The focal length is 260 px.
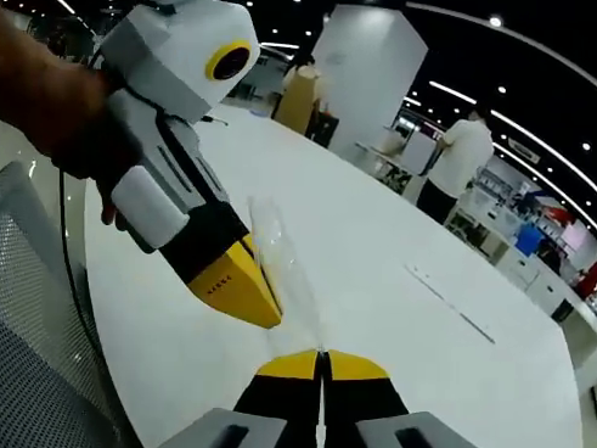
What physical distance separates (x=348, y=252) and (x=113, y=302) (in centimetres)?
43.4

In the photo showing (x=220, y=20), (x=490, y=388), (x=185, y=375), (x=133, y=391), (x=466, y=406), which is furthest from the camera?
(x=490, y=388)

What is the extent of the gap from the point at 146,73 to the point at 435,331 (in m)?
0.513

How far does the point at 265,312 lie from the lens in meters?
0.114

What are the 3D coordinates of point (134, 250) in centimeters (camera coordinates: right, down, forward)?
(-22.7, 3.6, 30.2)

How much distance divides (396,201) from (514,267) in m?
1.682

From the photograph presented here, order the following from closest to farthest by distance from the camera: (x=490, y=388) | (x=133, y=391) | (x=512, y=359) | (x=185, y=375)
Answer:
(x=133, y=391), (x=185, y=375), (x=490, y=388), (x=512, y=359)

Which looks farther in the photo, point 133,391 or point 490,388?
point 490,388

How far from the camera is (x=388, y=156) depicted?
8.149ft

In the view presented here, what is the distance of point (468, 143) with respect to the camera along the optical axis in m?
1.525

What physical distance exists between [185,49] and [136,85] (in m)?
0.026

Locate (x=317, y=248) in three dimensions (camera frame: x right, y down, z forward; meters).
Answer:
(0.037, 0.048, 0.494)

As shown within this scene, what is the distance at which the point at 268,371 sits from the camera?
0.084 metres

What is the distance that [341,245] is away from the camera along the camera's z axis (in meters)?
0.540

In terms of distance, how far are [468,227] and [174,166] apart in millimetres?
4614

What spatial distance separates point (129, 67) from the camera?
0.075 metres

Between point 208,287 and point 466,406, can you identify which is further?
point 466,406

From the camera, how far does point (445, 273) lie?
626mm

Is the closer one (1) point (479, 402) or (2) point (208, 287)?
(2) point (208, 287)

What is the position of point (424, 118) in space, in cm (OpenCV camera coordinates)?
(248.5, -211.5, 437.5)

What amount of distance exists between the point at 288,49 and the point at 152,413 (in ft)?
19.422

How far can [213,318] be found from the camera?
27.4 centimetres

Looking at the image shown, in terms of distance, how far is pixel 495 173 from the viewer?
4526 mm
